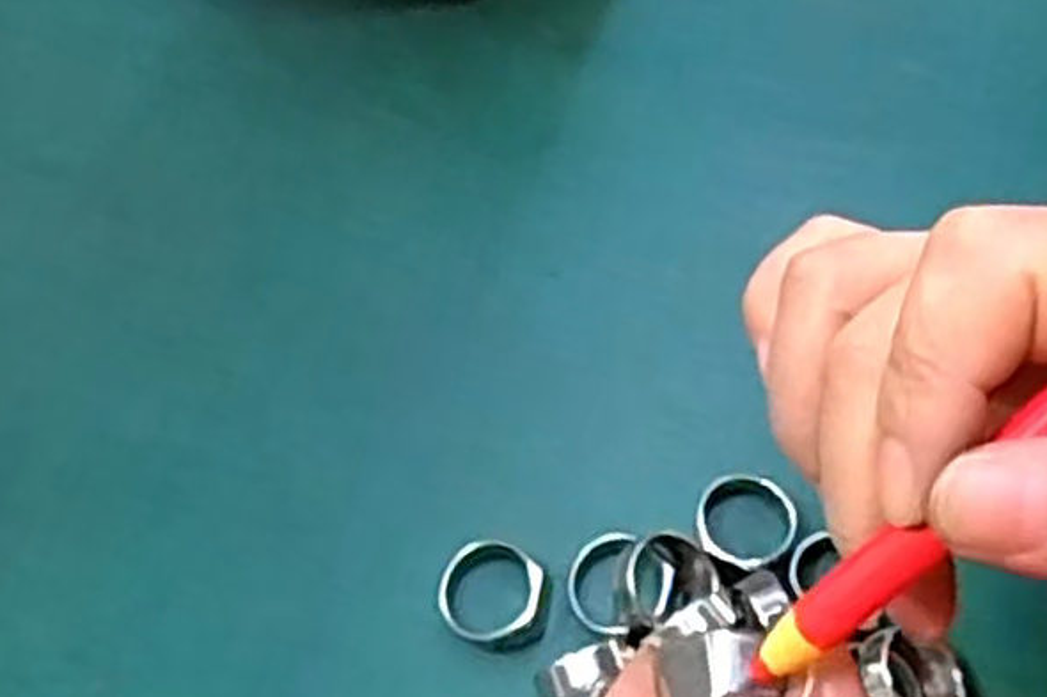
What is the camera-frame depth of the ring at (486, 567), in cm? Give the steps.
Edge pixels: (435, 596), (550, 596)
Actual size parallel to the image plane ≈ 2.9 cm
Size in pixels = 550 − 435 = 115 px
Focal length ≈ 1260 px
Depth = focal length × actual size / size in pixels = 1260 × 2.9 / 115 = 31.8 cm
